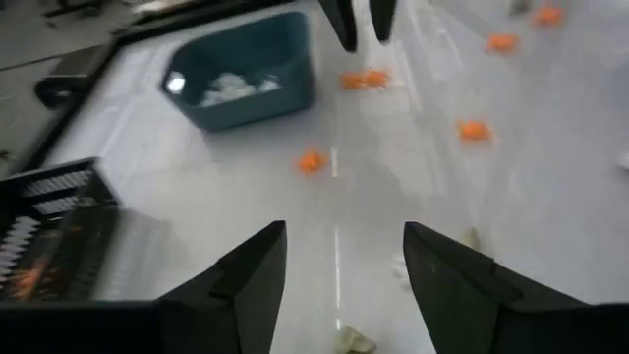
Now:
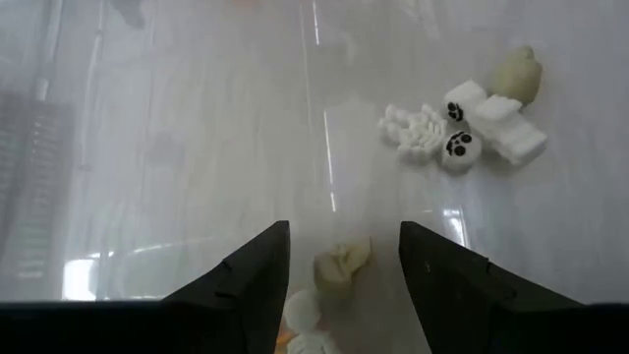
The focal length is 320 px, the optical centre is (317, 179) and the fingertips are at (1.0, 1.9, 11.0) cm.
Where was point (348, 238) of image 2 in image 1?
[356, 327]
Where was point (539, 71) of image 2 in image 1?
[477, 243]
